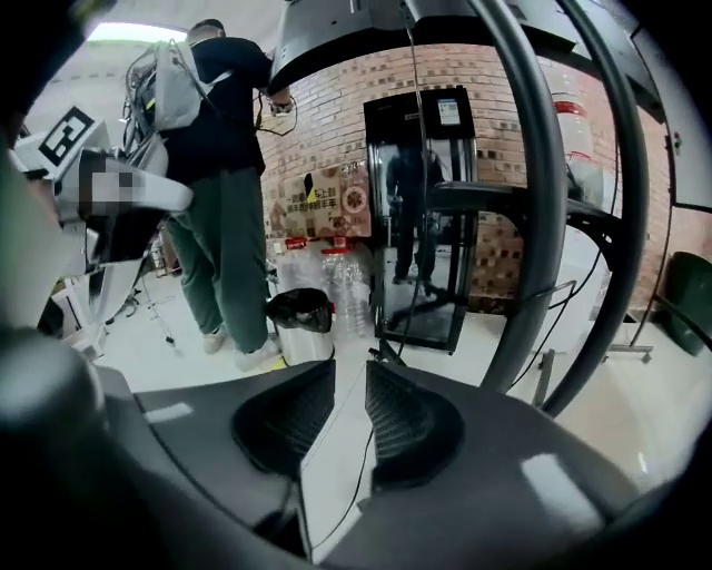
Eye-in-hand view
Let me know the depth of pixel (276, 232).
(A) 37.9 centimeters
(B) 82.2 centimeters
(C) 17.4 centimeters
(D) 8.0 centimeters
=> B
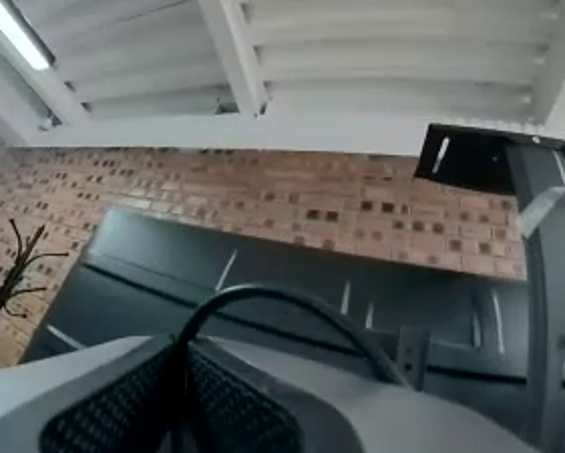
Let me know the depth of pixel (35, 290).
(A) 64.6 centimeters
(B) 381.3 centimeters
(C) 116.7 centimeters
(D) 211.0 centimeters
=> C
